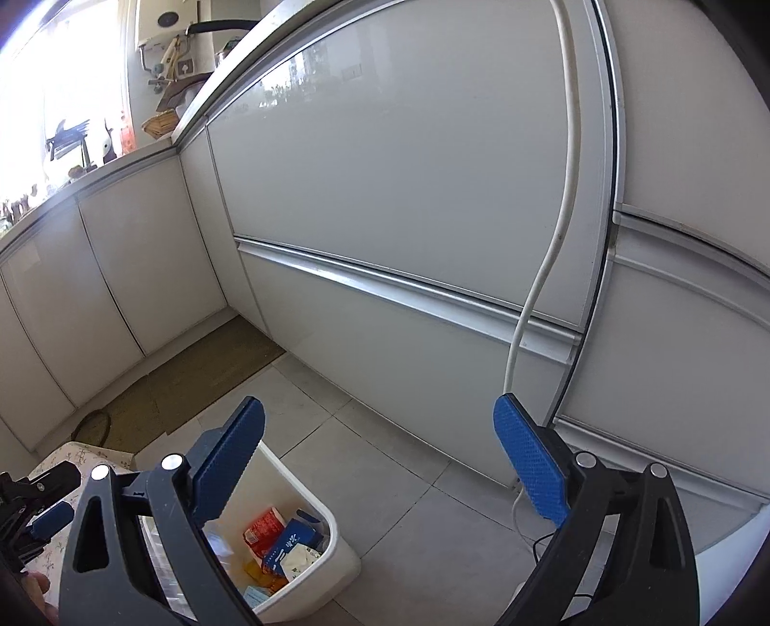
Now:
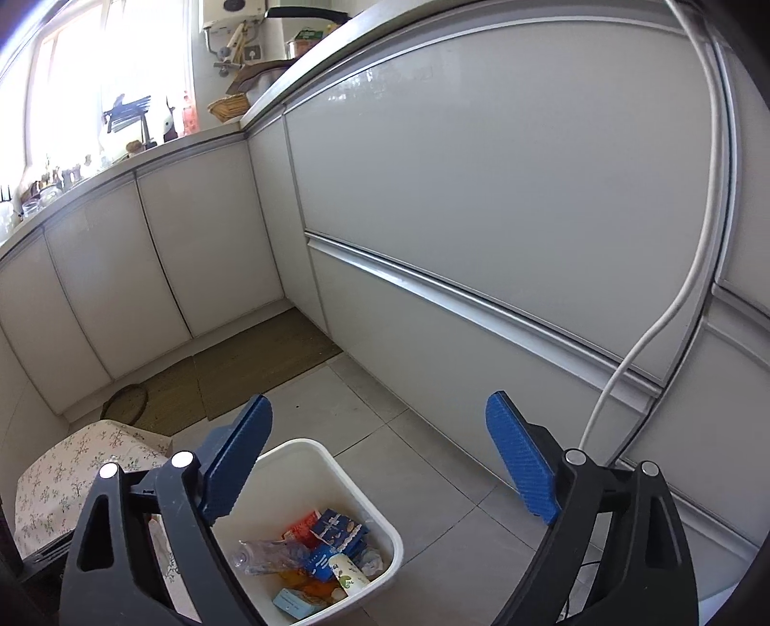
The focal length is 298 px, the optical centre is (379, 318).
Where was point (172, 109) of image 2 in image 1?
[110, 130]
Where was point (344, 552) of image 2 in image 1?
[300, 545]
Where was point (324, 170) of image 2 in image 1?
[243, 175]
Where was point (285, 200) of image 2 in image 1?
[215, 209]
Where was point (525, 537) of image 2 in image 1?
[485, 510]
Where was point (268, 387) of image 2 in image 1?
[217, 395]
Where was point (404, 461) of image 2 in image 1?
[353, 449]
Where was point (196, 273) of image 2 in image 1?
[141, 291]
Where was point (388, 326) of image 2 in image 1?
[314, 316]
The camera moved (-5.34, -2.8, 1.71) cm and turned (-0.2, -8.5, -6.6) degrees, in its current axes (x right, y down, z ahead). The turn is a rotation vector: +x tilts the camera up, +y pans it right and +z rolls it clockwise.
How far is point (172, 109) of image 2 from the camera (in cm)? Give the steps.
Match in image 1: (110, 130)
Lens distortion: too large to triangulate
Estimated depth ≈ 89.1 cm
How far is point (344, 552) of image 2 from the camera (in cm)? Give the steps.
Match in image 1: (300, 545)
Lens distortion: too large to triangulate
Estimated depth ≈ 36.4 cm
